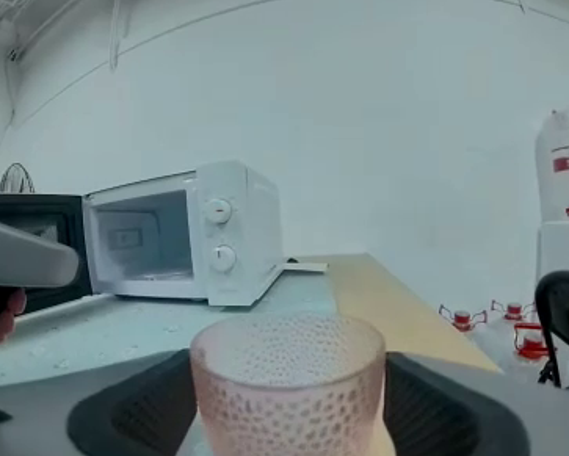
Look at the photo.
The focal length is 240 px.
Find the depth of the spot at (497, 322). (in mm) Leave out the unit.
698
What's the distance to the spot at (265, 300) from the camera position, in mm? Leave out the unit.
444
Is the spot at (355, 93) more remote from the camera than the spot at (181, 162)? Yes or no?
No
